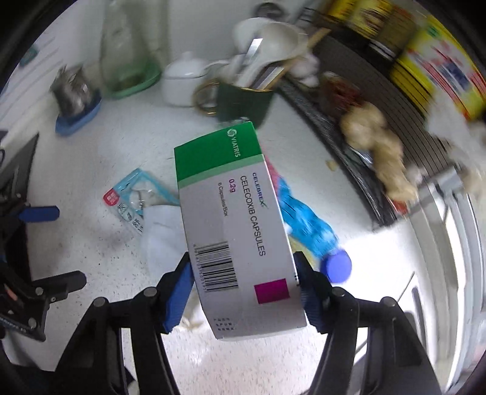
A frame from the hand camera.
If you ran np.flipud on the photo, which side would the round blue lid appear on, right or left? Answer: Right.
Which way should the gripper drift, left or right, to steer clear of the round blue lid? Answer: Left.
